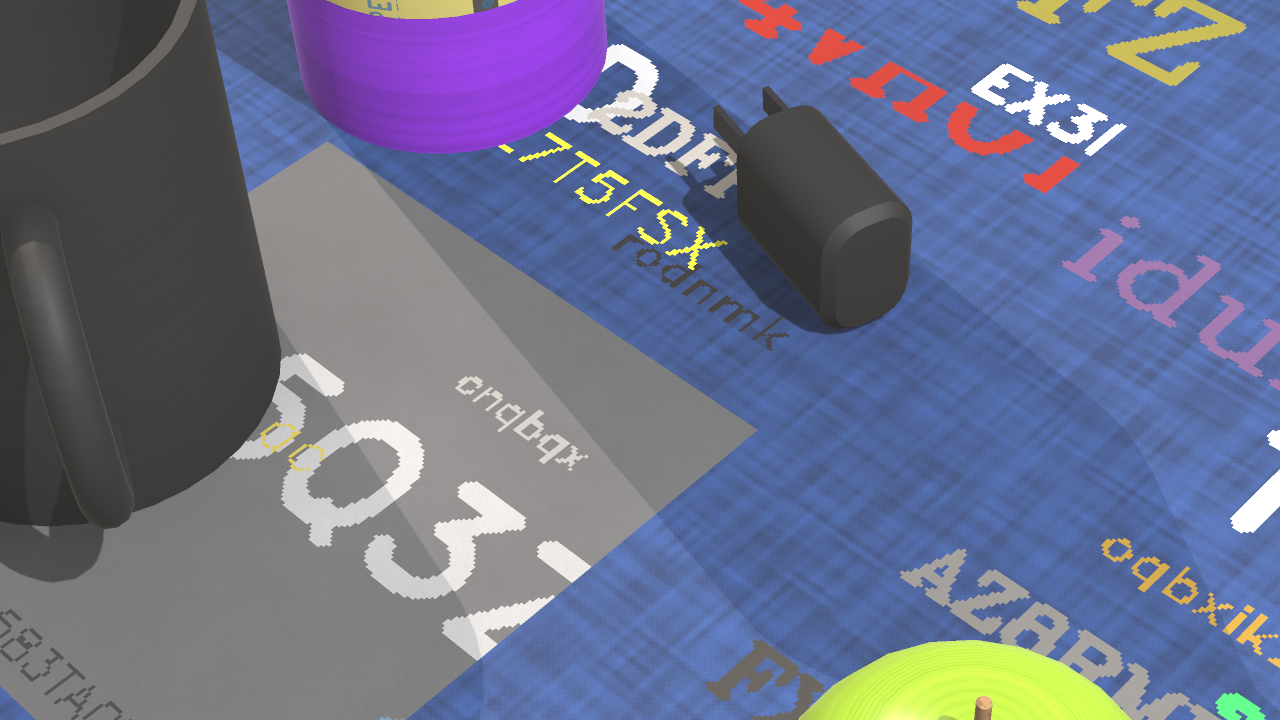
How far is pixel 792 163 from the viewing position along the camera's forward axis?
50.0 cm

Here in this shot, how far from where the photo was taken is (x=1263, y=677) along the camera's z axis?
443 mm

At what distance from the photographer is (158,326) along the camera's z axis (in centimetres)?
45.5

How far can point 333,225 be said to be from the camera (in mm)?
541

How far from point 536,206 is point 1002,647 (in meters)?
0.197

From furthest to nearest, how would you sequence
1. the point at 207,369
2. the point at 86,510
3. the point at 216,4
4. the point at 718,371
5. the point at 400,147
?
the point at 216,4
the point at 400,147
the point at 718,371
the point at 207,369
the point at 86,510

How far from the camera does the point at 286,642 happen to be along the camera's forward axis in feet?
1.504

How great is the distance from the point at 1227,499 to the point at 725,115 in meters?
0.138

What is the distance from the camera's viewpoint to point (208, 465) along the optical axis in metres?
0.488

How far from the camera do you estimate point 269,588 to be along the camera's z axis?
46.8 centimetres

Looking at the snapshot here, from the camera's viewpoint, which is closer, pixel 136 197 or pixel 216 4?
pixel 136 197

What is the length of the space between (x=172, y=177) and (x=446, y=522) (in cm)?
9.1

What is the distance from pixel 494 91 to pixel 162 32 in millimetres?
92

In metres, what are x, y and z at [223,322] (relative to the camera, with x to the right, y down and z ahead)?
(-0.083, -0.008, 0.472)

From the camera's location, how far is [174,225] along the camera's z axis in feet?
1.461

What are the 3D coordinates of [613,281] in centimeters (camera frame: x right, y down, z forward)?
(-0.6, -1.7, 52.4)
